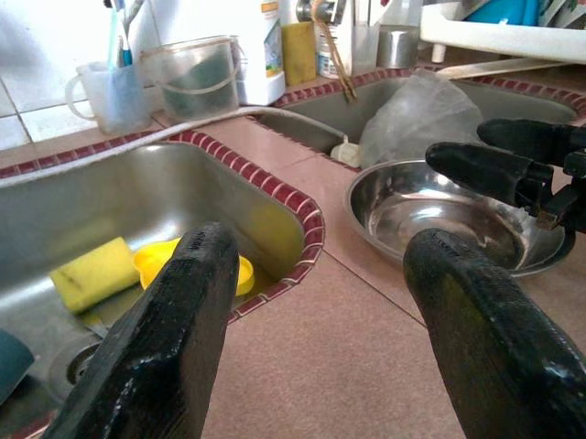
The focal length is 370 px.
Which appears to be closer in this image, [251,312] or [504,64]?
[251,312]

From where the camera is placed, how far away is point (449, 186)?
299mm

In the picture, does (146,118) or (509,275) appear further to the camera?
(146,118)

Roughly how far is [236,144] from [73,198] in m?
0.201

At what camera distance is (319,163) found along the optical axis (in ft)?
1.236

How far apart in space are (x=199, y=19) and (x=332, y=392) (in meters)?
0.527

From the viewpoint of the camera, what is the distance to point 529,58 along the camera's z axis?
0.616 meters

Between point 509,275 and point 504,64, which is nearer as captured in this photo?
point 509,275

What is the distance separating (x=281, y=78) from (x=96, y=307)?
397 millimetres

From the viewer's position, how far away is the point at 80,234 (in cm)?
45.2

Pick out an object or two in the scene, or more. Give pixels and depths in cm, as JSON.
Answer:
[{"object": "bowl", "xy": [430, 215], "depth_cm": 29.1}]

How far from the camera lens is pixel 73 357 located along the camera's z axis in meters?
0.386

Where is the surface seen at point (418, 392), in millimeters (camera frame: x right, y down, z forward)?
(58, 83, 172)

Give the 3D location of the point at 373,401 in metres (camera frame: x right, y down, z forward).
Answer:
(0.036, 0.085, 0.170)

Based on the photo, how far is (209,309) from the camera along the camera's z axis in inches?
2.85

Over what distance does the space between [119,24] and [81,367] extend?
366 millimetres

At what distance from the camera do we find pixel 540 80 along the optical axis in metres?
0.586

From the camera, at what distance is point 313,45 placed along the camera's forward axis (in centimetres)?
62.0
